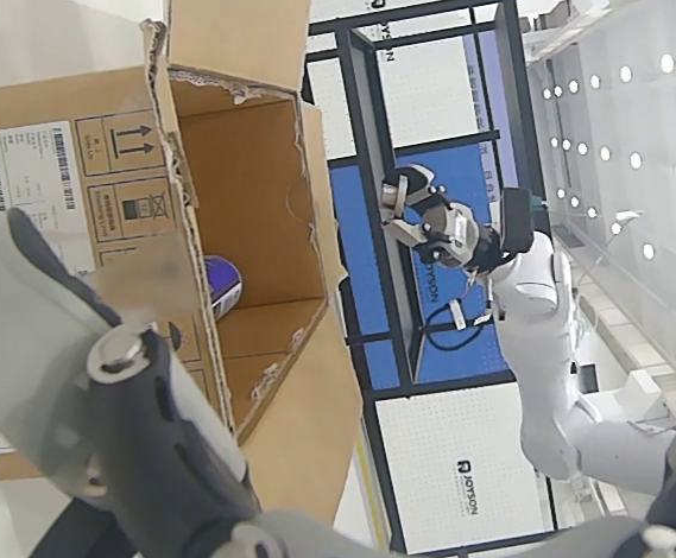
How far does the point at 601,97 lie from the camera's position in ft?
19.90

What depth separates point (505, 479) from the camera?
3.38 metres

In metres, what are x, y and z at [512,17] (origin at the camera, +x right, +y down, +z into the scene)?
(0.323, -0.493, 0.986)

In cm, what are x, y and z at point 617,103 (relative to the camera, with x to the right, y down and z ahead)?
(319.1, -198.8, 593.8)

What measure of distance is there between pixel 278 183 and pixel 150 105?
31.1cm

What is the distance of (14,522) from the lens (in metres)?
0.42

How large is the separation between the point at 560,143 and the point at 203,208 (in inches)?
257.01

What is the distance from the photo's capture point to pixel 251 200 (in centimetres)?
64.6

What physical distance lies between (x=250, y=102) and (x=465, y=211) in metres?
0.27

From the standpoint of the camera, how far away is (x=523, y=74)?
1024mm

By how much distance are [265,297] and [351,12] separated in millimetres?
2794

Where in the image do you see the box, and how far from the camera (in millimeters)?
[117,170], 339 millimeters

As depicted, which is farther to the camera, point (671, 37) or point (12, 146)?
point (671, 37)

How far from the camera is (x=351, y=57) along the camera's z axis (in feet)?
3.62

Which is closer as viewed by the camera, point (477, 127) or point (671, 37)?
point (477, 127)

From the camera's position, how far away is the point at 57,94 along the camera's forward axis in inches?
13.21

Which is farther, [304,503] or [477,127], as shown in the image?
[477,127]

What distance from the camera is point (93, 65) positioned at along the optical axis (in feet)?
1.77
